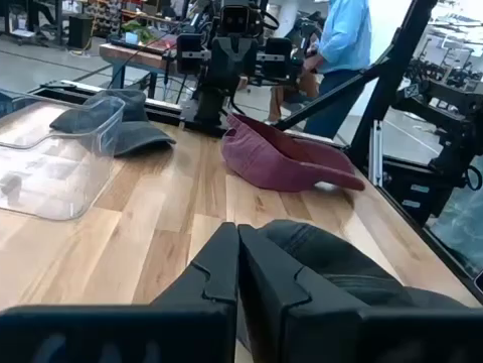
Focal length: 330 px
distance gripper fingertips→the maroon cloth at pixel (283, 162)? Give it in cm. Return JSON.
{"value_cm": 43.6}
